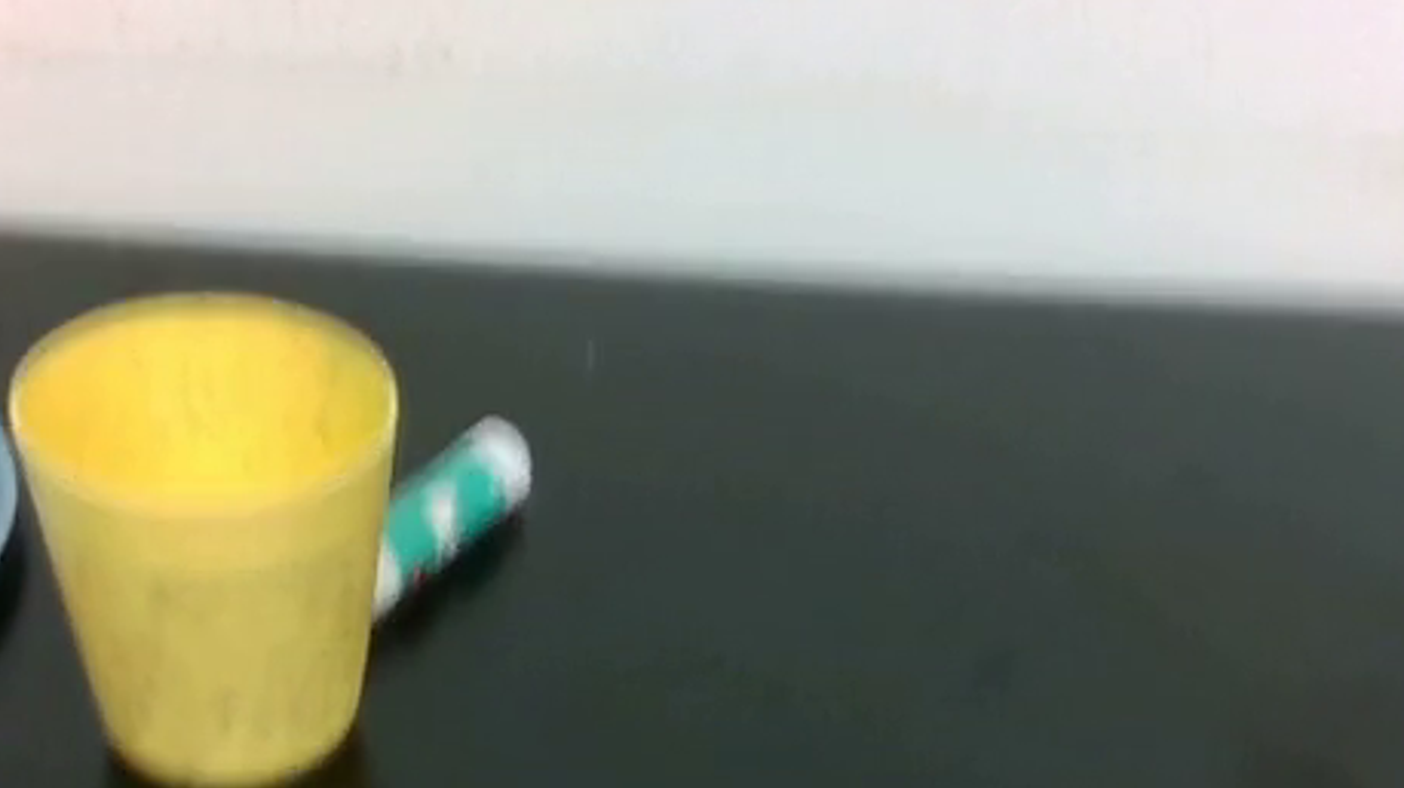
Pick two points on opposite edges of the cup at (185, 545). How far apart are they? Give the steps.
Real size ≈ 6.6 cm
Edges: (47, 545), (378, 545)
Size in pixels = 378 - 47 = 331 px
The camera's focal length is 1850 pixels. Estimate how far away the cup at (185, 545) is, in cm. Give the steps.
Distance from the camera = focal length * real size / size in pixels = 1850 * 6.6 / 331 = 36.9 cm
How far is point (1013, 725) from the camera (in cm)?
45.3
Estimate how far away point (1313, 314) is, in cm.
64.0
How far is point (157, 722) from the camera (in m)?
0.395
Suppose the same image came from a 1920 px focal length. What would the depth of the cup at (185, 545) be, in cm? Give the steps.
Distance from the camera = focal length * real size / size in pixels = 1920 * 6.6 / 331 = 38.3 cm
